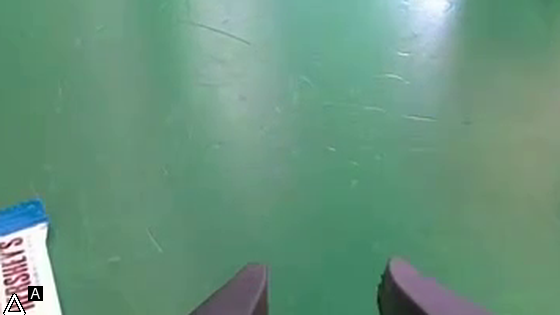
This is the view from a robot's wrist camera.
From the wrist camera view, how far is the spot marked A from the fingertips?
4.9 inches
